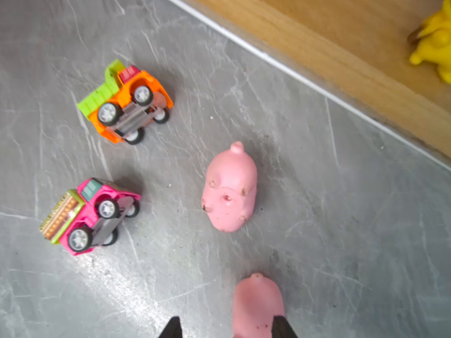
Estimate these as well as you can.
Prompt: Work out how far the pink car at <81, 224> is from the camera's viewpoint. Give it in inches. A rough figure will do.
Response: 6 inches

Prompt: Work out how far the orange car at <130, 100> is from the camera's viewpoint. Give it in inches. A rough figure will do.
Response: 6 inches

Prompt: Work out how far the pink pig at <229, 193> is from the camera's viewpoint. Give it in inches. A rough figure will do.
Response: 5 inches

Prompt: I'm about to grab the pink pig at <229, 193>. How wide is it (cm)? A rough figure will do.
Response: 3 centimetres

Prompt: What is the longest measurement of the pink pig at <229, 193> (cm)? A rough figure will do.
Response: 5 centimetres

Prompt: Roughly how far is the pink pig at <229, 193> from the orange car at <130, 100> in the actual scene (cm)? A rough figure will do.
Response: 8 centimetres

